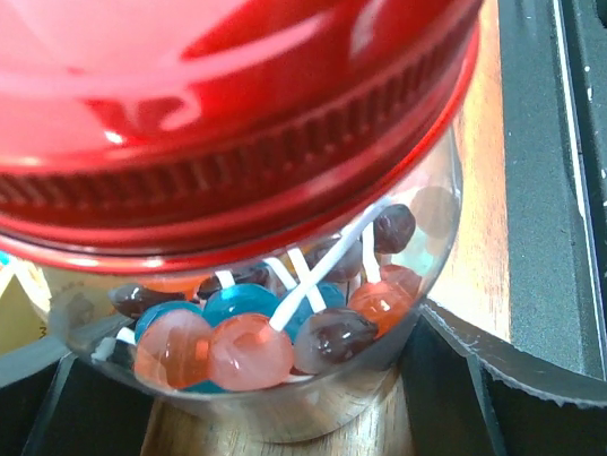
**Question:** depth of the red lid located at (211,82)
I need it in inches.
**Answer:** 1.6 inches.

**Question:** camera to point (514,318) distance pls
I need it in inches.
**Answer:** 6.1 inches.

**Question:** Which one's further back, point (258,351) or point (408,446)?
**Answer:** Point (408,446).

**Question:** How far is it from point (23,445) over to the red lid located at (211,82), in inches?
**Answer:** 2.5 inches.

**Question:** point (525,36) further from lens than point (442,416)
Answer yes or no.
**Answer:** Yes.

**Question:** If I'm looking through this camera, how far away is point (23,445), in inches?
**Answer:** 2.7 inches.

**Question:** Camera-to-point (587,225) range, in inches?
**Answer:** 6.7 inches.

